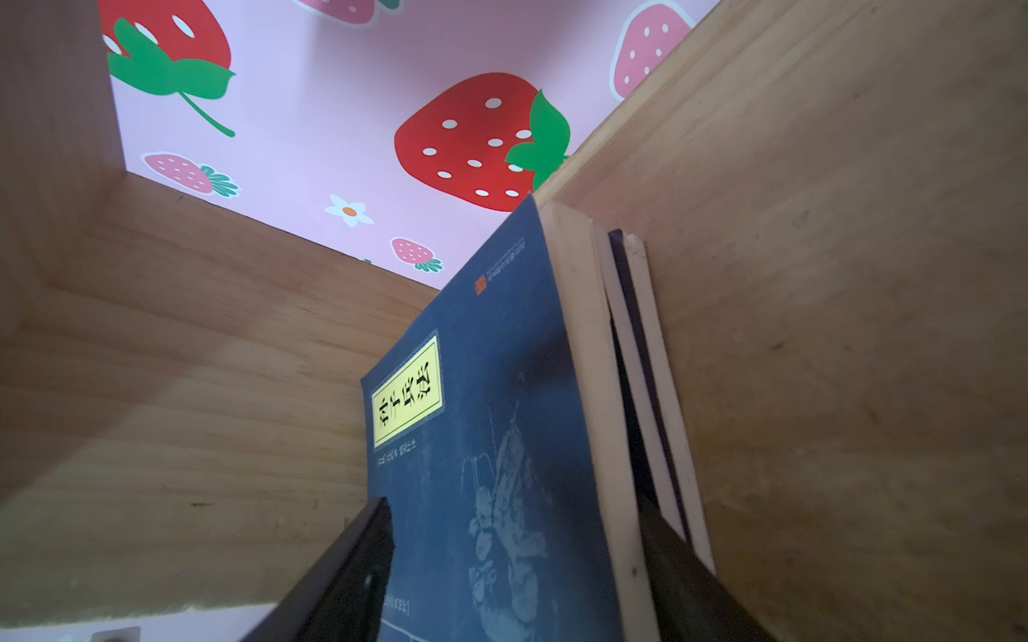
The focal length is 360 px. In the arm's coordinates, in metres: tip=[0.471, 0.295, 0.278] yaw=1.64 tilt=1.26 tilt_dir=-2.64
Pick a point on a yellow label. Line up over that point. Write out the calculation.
Yellow label: pixel (408, 397)
Going straight down, the gripper lands at: (516, 520)
Error right in the picture ≈ -0.073 m
Error up in the picture ≈ 0.053 m
Picture right, in the arm's axes = (cos(yaw), sin(yaw)) = (cos(1.64), sin(1.64)) = (-0.069, 0.998)
Picture up, in the arm's axes = (-sin(yaw), cos(yaw)) = (-0.998, -0.069)
Move = error right × picture right + error up × picture up = -0.073 × (-0.069, 0.998) + 0.053 × (-0.998, -0.069) = (-0.048, -0.077) m
New position = tip + move = (0.471, 0.295) + (-0.048, -0.077) = (0.423, 0.218) m
Length of the move = √((-0.048)² + (-0.077)²) = 0.091 m
Lined up before the move (within 0.02 m)? 0.091 ≥ 0.02, so no
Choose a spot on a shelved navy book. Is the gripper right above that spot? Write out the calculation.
Shelved navy book: pixel (480, 462)
Going straight down, the gripper lands at: (516, 520)
Error right in the picture ≈ -0.016 m
Error up in the picture ≈ 0.016 m
Picture right, in the arm's axes = (cos(yaw), sin(yaw)) = (cos(1.64), sin(1.64)) = (-0.069, 0.998)
Picture up, in the arm's axes = (-sin(yaw), cos(yaw)) = (-0.998, -0.069)
Move = error right × picture right + error up × picture up = -0.016 × (-0.069, 0.998) + 0.016 × (-0.998, -0.069) = (-0.015, -0.017) m
New position = tip + move = (0.471, 0.295) + (-0.015, -0.017) = (0.456, 0.278) m
Length of the move = √((-0.015)² + (-0.017)²) = 0.023 m
Lined up (within 0.02 m)? 0.023 ≥ 0.02, so no
